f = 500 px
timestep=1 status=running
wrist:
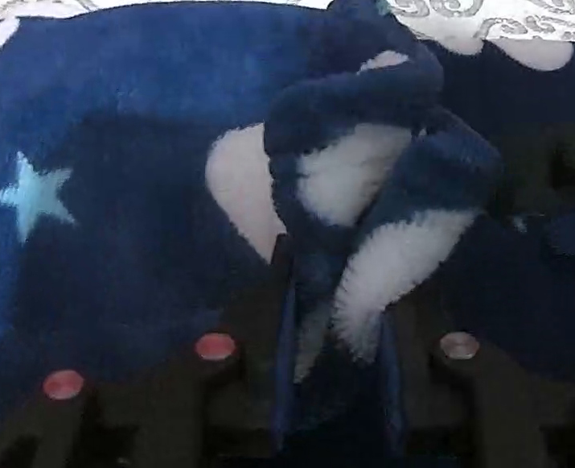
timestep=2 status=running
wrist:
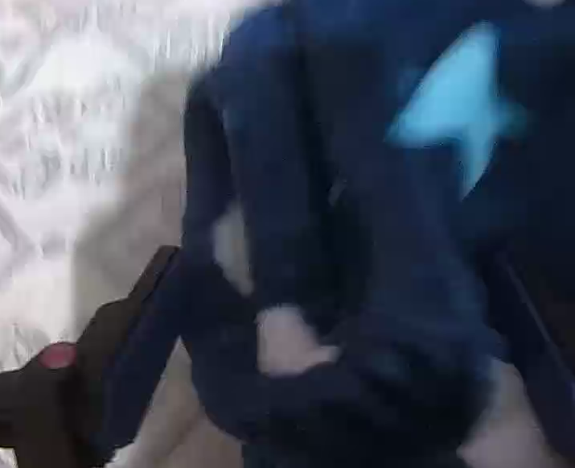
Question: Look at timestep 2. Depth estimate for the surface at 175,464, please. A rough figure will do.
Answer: From the lens, the surface at 175,464 is about 136 millimetres away.

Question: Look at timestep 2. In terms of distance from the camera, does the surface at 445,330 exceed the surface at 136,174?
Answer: No.

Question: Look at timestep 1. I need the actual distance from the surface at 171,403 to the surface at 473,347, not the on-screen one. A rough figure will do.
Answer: The segment joining the surface at 171,403 and the surface at 473,347 has a length of 52 millimetres.

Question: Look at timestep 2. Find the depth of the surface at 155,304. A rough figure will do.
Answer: The distance between the lens and the surface at 155,304 is 97 millimetres.

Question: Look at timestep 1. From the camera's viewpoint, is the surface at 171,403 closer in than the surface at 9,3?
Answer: Yes.

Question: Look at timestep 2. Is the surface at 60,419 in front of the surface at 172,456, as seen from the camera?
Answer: Yes.

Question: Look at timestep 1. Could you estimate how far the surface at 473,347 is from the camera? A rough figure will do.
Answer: From the lens, the surface at 473,347 is about 84 millimetres away.

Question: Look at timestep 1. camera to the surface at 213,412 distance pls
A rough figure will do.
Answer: The depth of the surface at 213,412 is 78 millimetres.

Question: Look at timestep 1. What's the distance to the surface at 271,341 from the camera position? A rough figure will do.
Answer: The camera's distance to the surface at 271,341 comes out to 91 millimetres.

